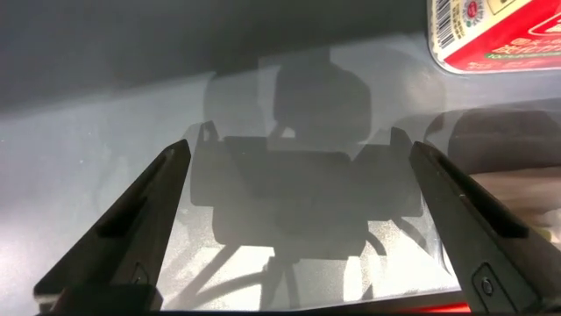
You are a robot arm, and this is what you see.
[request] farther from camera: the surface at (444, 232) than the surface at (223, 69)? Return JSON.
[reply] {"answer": false}
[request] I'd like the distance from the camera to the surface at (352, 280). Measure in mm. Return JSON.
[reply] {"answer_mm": 143}
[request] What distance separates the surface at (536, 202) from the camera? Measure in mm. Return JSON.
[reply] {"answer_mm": 137}
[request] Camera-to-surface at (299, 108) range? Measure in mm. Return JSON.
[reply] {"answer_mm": 148}
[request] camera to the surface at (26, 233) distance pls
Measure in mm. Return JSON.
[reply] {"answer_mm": 154}
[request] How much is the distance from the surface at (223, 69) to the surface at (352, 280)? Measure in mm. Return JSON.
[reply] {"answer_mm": 127}
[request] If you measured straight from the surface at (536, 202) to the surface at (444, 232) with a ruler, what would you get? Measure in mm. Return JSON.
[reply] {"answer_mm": 74}
